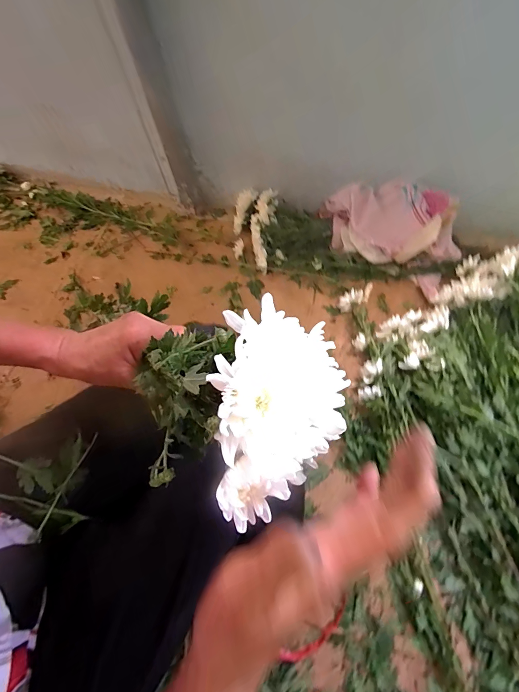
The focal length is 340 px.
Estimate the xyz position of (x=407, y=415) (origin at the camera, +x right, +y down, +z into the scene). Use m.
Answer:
(0.313, 0.148, 0.722)

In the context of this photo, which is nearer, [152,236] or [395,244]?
[395,244]

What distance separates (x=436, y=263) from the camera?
903mm

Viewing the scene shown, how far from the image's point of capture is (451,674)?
1.875 ft

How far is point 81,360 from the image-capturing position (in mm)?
326

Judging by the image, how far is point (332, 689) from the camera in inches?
22.59

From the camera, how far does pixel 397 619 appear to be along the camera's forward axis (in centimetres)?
59.5

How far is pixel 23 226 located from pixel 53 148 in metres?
0.282

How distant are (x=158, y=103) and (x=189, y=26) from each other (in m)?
0.227

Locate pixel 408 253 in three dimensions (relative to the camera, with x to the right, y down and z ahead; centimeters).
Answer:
(35.8, -22.2, 82.1)

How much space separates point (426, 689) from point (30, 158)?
1.745 meters

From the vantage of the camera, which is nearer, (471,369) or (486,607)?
(486,607)

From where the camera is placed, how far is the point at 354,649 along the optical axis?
1.941ft

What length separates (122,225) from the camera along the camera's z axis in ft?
3.519

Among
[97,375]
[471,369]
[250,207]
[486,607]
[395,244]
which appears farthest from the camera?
[250,207]

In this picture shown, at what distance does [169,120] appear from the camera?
41.15 inches

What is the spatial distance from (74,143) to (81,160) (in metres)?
0.057

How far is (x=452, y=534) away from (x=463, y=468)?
0.398ft

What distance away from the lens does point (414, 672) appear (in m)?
0.575

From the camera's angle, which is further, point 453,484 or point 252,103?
point 252,103

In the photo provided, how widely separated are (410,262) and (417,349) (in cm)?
26.9

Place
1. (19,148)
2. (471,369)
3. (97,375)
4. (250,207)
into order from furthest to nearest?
(19,148) > (250,207) > (471,369) > (97,375)

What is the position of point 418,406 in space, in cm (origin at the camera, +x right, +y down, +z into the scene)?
(33.3, 12.7, 71.5)
